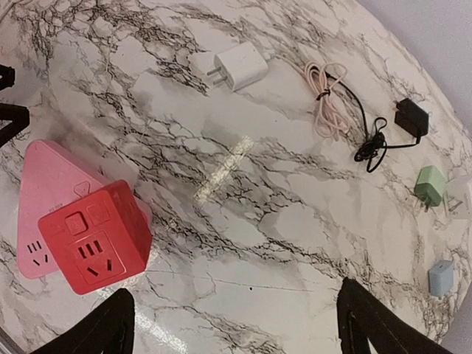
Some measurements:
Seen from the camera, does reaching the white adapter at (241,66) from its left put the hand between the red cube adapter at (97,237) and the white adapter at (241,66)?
Yes
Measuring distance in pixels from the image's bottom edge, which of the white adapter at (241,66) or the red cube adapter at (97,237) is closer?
The red cube adapter
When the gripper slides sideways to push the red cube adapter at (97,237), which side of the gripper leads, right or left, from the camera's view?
Left
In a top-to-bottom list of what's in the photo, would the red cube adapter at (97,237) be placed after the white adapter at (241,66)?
Yes
